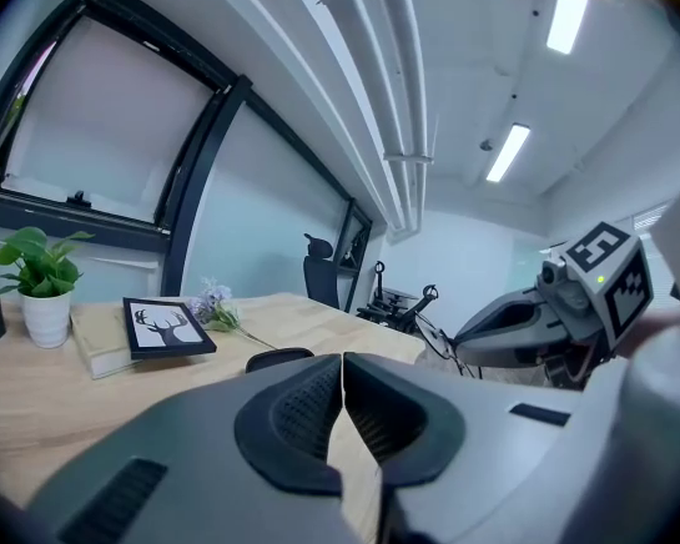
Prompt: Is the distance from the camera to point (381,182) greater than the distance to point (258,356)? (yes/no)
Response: Yes.

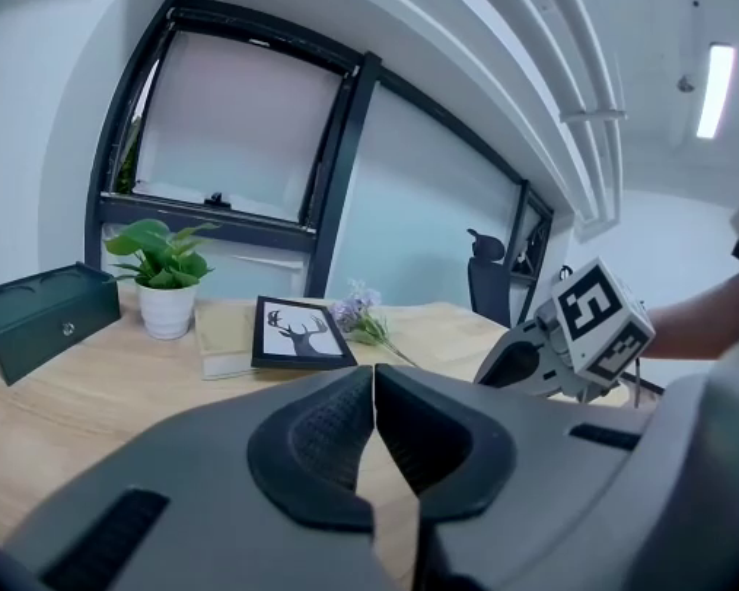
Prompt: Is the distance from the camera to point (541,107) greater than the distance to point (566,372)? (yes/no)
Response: Yes.

